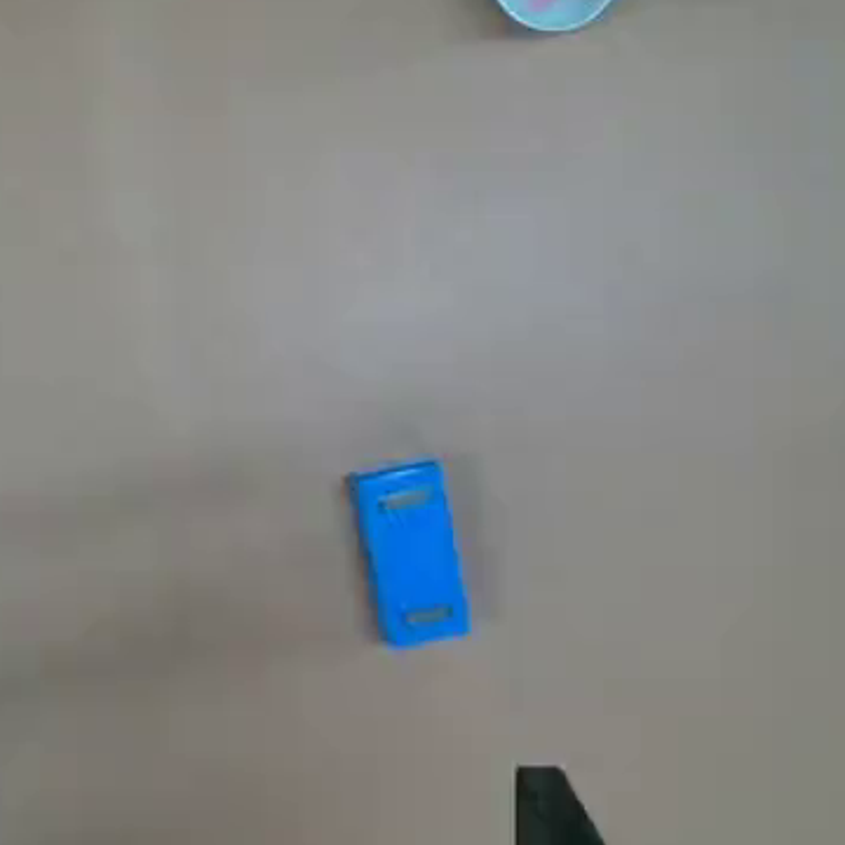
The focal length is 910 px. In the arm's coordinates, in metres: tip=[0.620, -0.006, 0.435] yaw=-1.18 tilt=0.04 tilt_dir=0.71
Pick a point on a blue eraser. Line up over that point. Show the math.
Blue eraser: pixel (404, 522)
Spot straight below the gripper: (304, 494)
Offset right in the image ≈ 0.061 m
Offset up in the image ≈ -0.014 m
Image right, in the arm's axes = (cos(yaw), sin(yaw)) = (cos(-1.18), sin(-1.18)) = (0.381, -0.925)
Image up, in the arm's axes = (-sin(yaw), cos(yaw)) = (0.925, 0.381)
Move = offset right × image right + offset up × image up = 0.061 × (0.381, -0.925) + (-0.014) × (0.925, 0.381) = (0.010, -0.062) m
Goal = tip + move = (0.620, -0.006) + (0.010, -0.062) = (0.630, -0.068) m
Length of the move = √(0.010² + (-0.062)²) = 0.063 m
Lined up before the move (within 0.02 m)? 0.063 ≥ 0.02, so no
